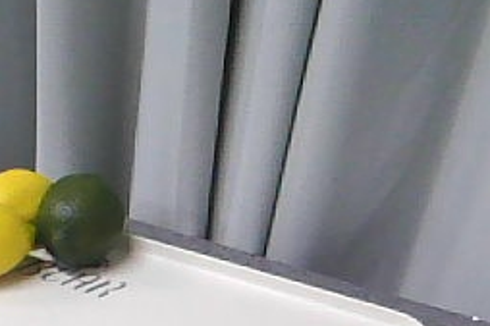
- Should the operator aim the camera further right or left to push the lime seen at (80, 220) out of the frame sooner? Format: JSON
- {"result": "right"}
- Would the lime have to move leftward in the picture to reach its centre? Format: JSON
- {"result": "no"}
